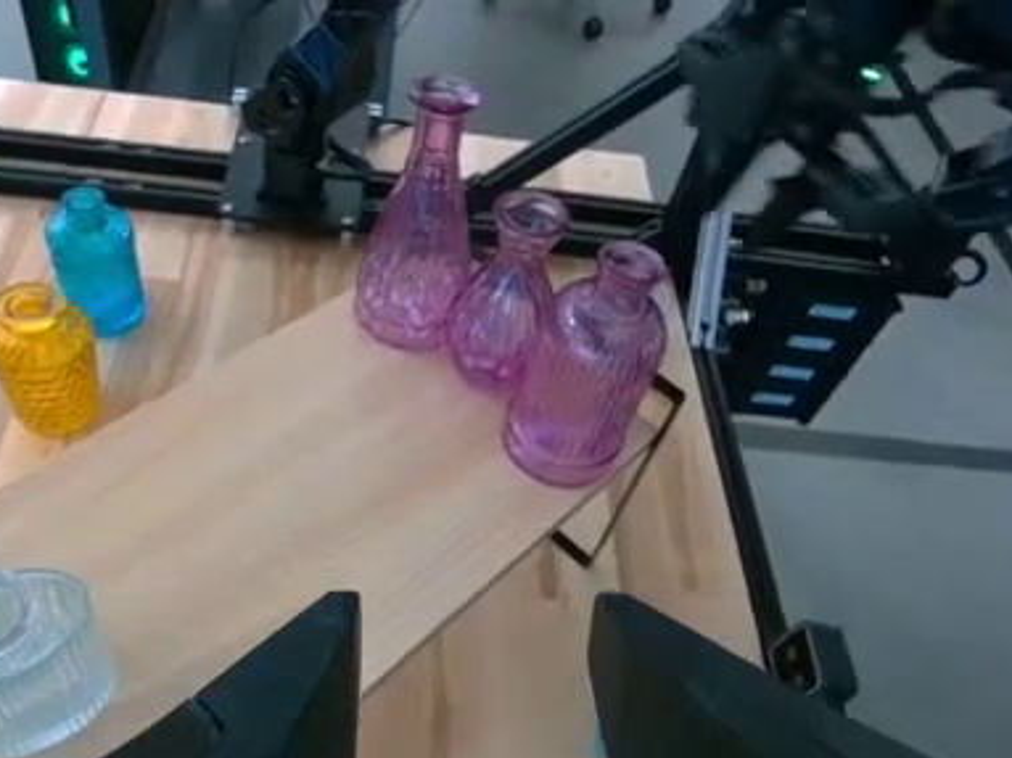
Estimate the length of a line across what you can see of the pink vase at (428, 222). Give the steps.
Real size: about 14.8 cm
Edges: (394, 343), (469, 82)
Size in the image = sqrt((469 - 394)^2 + (343 - 82)^2) = 272 px
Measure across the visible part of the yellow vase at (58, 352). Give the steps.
Real size: about 6.7 cm
Edges: (1, 381), (93, 335)
Size in the image = sqrt((93 - 1)^2 + (381 - 335)^2) = 103 px
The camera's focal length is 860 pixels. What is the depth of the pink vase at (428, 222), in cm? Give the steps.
Distance = focal length * real size / size in the image = 860 * 14.8 / 272 = 46.8 cm
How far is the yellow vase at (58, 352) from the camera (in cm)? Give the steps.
Distance = focal length * real size / size in the image = 860 * 6.7 / 103 = 55.9 cm
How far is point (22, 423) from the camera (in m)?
0.613
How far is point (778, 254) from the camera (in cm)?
82.7
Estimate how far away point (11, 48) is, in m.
2.441
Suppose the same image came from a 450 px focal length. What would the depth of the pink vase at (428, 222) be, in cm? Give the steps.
Distance = focal length * real size / size in the image = 450 * 14.8 / 272 = 24.5 cm
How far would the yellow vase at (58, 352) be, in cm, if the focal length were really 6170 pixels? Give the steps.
Distance = focal length * real size / size in the image = 6170 * 6.7 / 103 = 401.3 cm
